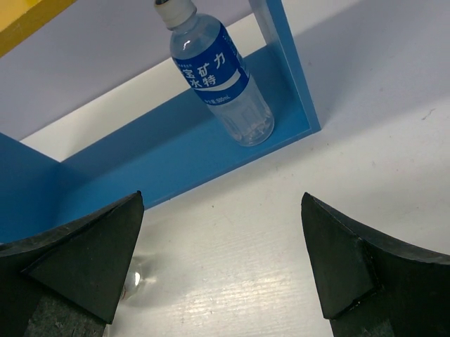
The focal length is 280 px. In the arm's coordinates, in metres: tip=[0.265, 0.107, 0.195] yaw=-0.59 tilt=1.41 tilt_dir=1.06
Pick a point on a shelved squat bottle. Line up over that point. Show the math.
Shelved squat bottle: at (207, 57)
Where the gripper would land: (307, 262)
Gap right in the image ≈ -0.032 m
Gap up in the image ≈ 0.160 m
Image right, in the arm's axes = (cos(yaw), sin(yaw)) = (cos(-0.59), sin(-0.59)) = (0.831, -0.556)
Image up, in the arm's axes = (-sin(yaw), cos(yaw)) = (0.556, 0.831)
Move = gap right · image right + gap up · image up = -0.032 · (0.831, -0.556) + 0.160 · (0.556, 0.831) = (0.062, 0.151) m
Goal = tip + move = (0.265, 0.107) + (0.062, 0.151) = (0.327, 0.258) m
Distance to move = √(0.062² + 0.151²) = 0.163 m
Lined up to begin with (within 0.02 m)? 0.163 ≥ 0.02, so no
